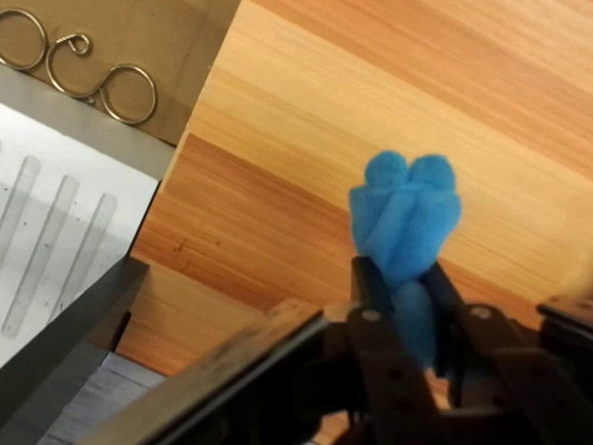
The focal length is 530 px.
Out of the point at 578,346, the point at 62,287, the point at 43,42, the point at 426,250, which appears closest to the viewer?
the point at 578,346

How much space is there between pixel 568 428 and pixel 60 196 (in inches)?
9.68

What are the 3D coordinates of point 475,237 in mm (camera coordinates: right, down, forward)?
(86, 7, 249)

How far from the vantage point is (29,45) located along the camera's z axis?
339 millimetres

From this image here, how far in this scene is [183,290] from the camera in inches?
10.21

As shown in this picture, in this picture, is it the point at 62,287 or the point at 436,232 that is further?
the point at 62,287

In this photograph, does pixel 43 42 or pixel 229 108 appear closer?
pixel 229 108

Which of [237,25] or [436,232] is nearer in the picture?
[436,232]

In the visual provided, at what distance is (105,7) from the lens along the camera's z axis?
33.3 cm

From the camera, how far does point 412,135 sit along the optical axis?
24.1cm

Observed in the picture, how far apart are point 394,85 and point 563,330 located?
0.146m

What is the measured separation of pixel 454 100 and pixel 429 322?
13.1cm

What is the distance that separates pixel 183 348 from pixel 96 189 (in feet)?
0.290

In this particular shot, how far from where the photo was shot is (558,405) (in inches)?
3.25

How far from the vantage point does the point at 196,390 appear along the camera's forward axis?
9.7 centimetres

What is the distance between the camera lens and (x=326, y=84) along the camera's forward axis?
0.238 m

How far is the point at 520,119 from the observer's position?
23.7 centimetres

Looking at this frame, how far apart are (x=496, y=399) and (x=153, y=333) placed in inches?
7.82

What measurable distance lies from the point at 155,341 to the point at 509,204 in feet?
0.604

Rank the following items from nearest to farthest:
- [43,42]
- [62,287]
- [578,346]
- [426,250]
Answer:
[578,346], [426,250], [62,287], [43,42]

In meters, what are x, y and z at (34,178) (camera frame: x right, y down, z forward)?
(-0.127, -0.021, 0.263)

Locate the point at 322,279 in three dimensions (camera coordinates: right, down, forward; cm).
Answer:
(1.3, 2.8, 25.6)

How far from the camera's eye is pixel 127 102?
0.344 meters
